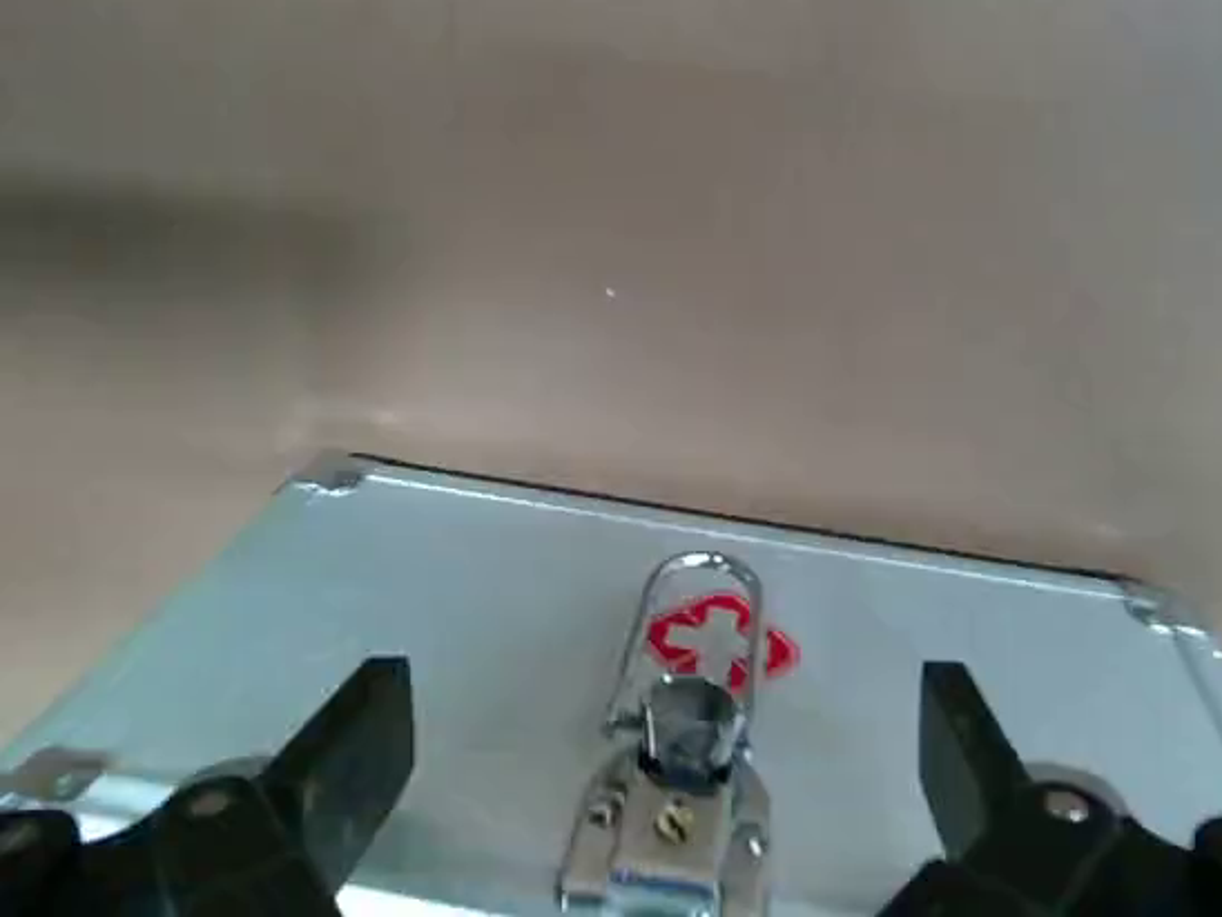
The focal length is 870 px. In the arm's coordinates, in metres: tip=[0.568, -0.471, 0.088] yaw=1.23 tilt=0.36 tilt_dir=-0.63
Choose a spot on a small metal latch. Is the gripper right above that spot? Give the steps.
Small metal latch: pixel (672, 826)
Where the gripper would land: (671, 674)
Error right in the image ~ 0.004 m
Error up in the image ~ -0.006 m
Image right, in the arm's axes = (cos(yaw), sin(yaw)) = (cos(1.23), sin(1.23)) = (0.334, 0.942)
Image up, in the arm's axes = (-sin(yaw), cos(yaw)) = (-0.942, 0.334)
Move = error right * image right + error up * image up = 0.004 * (0.334, 0.942) + (-0.006) * (-0.942, 0.334) = (0.007, 0.002) m
Target = tip + move = (0.568, -0.471) + (0.007, 0.002) = (0.575, -0.469) m
Distance to move = sqrt(0.007**2 + 0.002**2) = 0.007 m
Lined up (within 0.02 m)? 0.007 < 0.02, so yes
